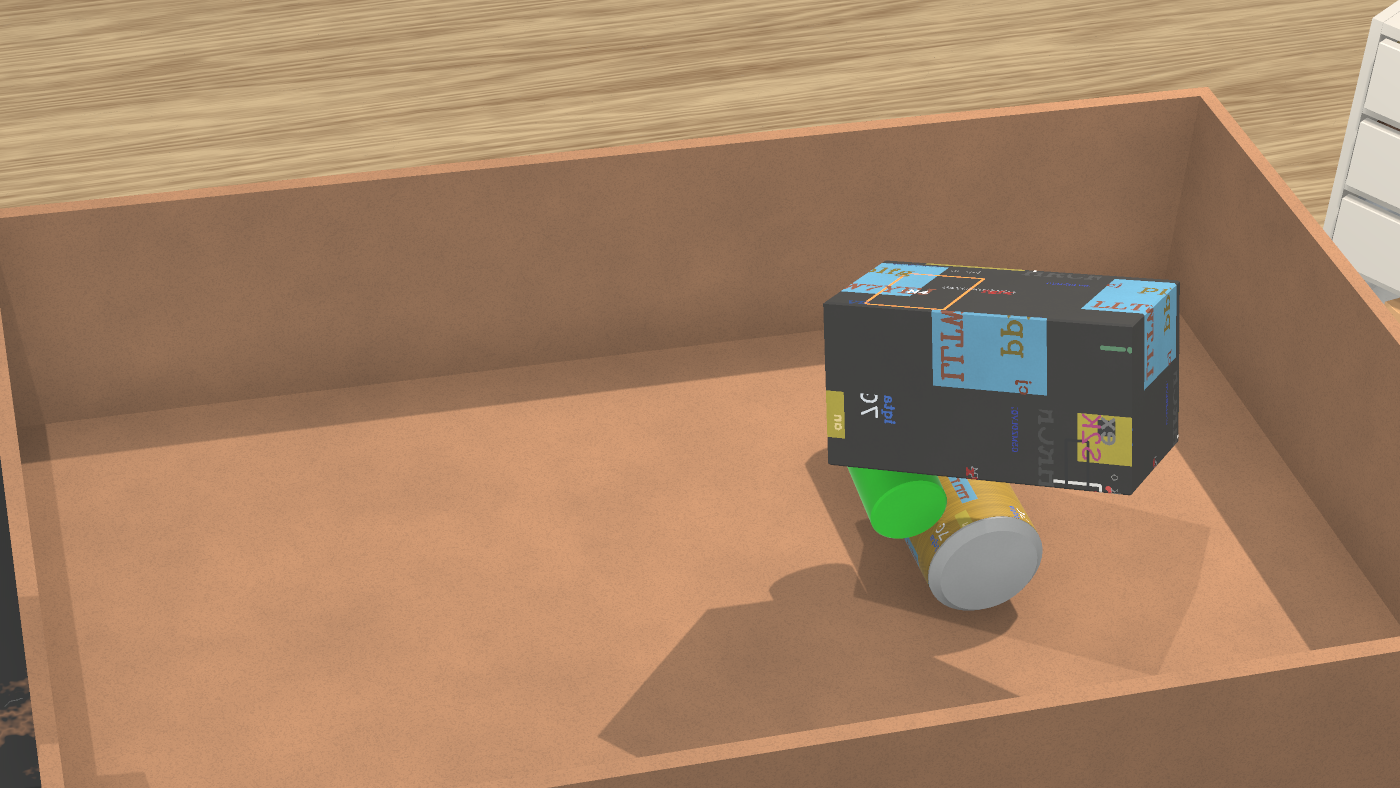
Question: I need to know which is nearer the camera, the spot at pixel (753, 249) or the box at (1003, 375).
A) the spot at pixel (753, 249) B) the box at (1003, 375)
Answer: B

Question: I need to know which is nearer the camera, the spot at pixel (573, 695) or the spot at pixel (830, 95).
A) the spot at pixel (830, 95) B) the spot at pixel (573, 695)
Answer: B

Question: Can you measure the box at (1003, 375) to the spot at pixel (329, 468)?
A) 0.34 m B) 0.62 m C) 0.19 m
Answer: A

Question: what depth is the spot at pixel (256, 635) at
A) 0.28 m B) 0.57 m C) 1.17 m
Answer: C

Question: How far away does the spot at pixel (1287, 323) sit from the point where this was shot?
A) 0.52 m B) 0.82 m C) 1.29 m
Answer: C

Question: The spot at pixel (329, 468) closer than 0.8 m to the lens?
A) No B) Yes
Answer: A

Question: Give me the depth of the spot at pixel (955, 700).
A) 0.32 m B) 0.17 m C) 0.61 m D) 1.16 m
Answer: D

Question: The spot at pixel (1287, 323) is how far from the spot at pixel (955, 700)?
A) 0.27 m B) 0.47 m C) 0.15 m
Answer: A

